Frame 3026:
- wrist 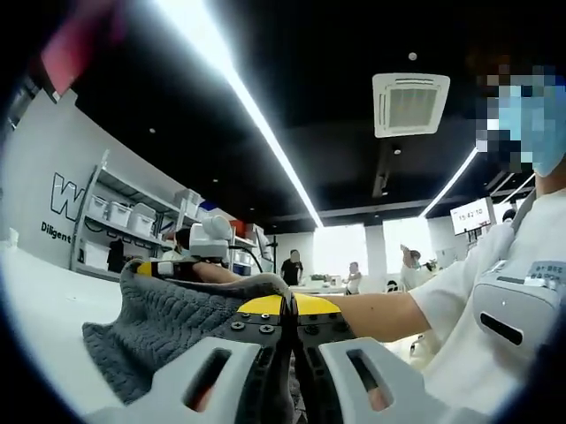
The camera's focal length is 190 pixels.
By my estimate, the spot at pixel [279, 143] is 8.4 feet from the camera.
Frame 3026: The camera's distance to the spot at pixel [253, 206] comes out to 15.1 feet.
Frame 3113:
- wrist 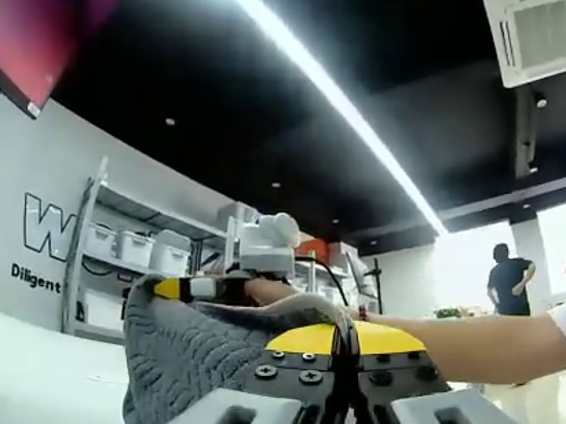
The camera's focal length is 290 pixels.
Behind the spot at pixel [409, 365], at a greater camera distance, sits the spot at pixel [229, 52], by 6.3 feet.
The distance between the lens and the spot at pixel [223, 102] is 8.2 feet.
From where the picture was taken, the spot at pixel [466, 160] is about 9.9 feet away.
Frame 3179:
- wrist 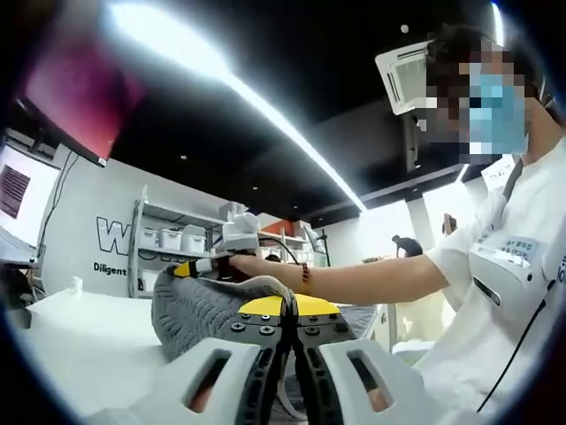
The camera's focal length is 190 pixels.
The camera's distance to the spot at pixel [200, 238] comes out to 8.0 feet.
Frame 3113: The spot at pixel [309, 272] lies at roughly 13.3 feet from the camera.
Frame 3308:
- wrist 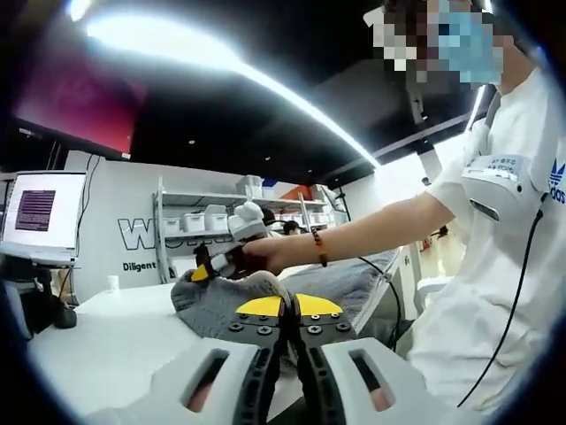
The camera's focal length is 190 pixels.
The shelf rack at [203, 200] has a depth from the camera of 8.9 feet.
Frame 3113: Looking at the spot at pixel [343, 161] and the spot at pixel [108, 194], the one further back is the spot at pixel [343, 161].
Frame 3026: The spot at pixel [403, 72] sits 3.8 feet from the camera.
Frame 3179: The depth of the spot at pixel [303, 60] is 4.5 feet.
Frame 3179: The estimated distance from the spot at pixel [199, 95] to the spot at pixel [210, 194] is 7.5 feet.
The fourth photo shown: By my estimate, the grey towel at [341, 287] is 1.0 feet from the camera.
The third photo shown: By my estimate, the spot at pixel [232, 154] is 9.0 feet from the camera.
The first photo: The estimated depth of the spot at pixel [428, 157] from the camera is 7.9 feet.
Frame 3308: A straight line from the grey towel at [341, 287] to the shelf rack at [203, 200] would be 9.2 feet long.
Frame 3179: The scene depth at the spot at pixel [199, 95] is 5.5 feet.
